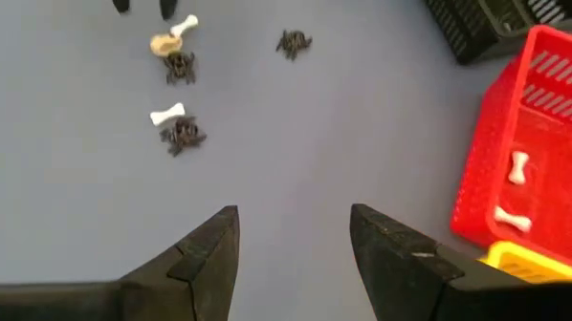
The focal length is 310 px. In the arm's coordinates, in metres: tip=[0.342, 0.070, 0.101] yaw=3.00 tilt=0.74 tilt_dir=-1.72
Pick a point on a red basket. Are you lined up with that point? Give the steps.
Red basket: at (495, 162)
Spot straight below the gripper: (278, 256)
Offset right in the picture: about 0.123 m
Offset up in the picture: about 0.048 m
Picture right, in the arm's axes = (cos(yaw), sin(yaw)) = (cos(3.00), sin(3.00)) = (-0.990, 0.141)
Picture up, in the arm's axes = (-sin(yaw), cos(yaw)) = (-0.141, -0.990)
Move = offset right * picture right + offset up * picture up = 0.123 * (-0.990, 0.141) + 0.048 * (-0.141, -0.990) = (-0.129, -0.030) m
Goal = tip + move = (0.342, 0.070) + (-0.129, -0.030) = (0.213, 0.040) m
Distance to move = sqrt((-0.129)^2 + (-0.030)^2) = 0.132 m
Lined up (within 0.02 m)? 0.132 >= 0.02, so no
